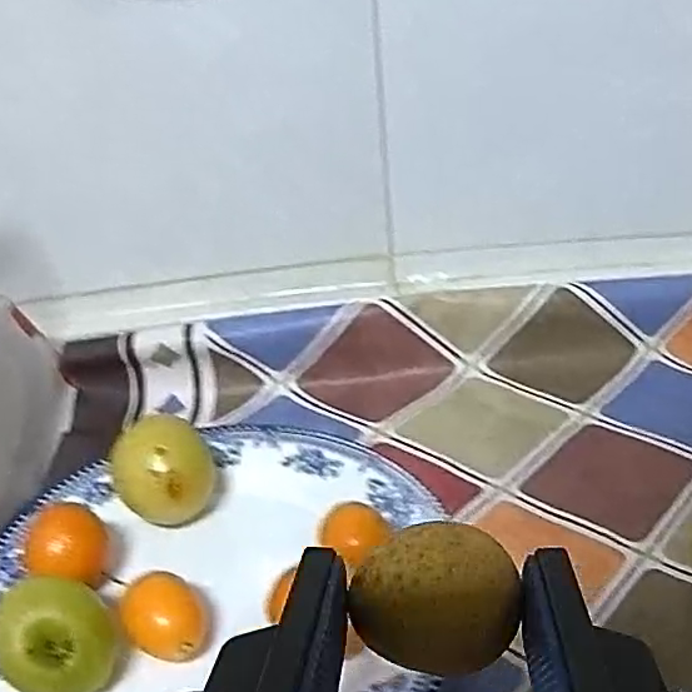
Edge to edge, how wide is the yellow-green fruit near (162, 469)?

around 5.2 cm

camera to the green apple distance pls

around 23.7 cm

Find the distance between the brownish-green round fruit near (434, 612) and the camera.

around 11.0 cm

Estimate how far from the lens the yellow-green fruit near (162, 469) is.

around 31.3 cm

